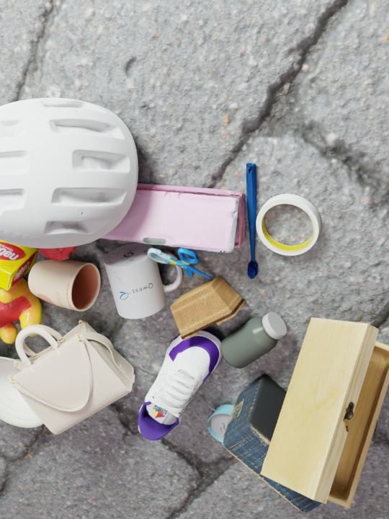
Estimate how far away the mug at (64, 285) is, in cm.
115.0
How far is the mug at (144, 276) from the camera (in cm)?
108.5
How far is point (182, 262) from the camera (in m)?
1.032
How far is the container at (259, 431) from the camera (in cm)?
110.5
